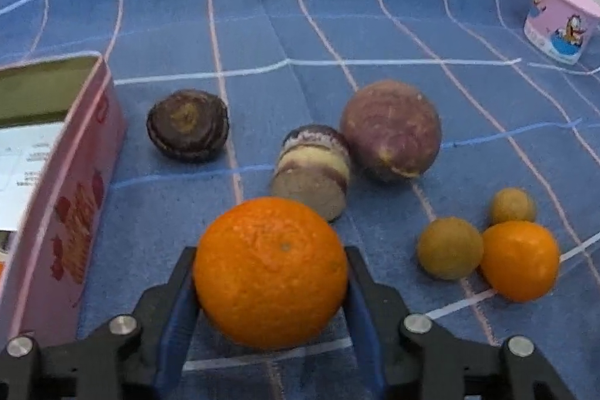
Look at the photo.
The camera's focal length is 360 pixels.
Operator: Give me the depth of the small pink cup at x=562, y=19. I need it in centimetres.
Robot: Looks like 28.3 centimetres.
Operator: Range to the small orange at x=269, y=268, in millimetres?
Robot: About 88 millimetres.
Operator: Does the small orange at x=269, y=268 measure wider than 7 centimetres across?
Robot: nope
